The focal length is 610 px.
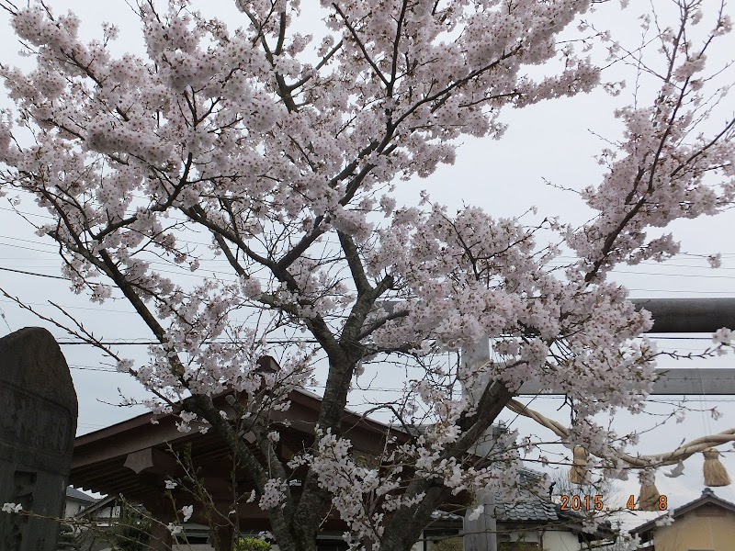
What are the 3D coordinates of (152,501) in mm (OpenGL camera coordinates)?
(-2566, -2708, -7344)

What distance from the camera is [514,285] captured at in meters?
4.18

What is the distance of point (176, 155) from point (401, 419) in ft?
7.30

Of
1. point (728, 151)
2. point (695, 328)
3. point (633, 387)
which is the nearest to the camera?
point (633, 387)

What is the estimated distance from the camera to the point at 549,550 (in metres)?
11.9

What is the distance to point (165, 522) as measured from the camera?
7.11 meters

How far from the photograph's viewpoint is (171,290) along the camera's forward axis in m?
5.02

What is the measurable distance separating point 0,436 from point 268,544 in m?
7.17

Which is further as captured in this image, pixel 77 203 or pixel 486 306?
pixel 77 203

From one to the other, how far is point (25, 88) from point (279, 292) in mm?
2278

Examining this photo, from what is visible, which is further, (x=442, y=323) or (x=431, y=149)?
(x=431, y=149)

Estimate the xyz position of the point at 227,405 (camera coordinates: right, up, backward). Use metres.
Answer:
(-1.37, -1.27, -6.01)

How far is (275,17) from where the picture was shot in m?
5.64

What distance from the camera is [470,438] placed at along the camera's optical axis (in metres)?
3.68

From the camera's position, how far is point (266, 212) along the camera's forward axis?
4.90 m

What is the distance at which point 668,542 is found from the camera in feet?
44.0

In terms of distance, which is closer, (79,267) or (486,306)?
(486,306)

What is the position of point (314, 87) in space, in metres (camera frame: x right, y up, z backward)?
(-0.47, 1.69, -5.52)

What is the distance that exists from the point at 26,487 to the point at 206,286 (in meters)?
2.27

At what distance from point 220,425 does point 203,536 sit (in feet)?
31.9

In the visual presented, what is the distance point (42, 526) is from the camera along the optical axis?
3.46 m

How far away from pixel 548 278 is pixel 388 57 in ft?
7.07

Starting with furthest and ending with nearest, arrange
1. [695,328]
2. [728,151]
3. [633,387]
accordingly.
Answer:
[695,328]
[728,151]
[633,387]
